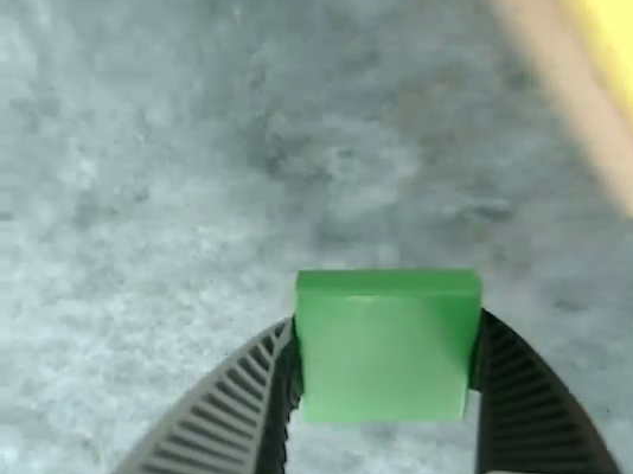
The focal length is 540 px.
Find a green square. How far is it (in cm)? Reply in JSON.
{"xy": [387, 386], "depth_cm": 12.2}
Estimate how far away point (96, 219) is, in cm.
13.1
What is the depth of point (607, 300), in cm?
14.9
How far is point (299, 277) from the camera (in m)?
0.11
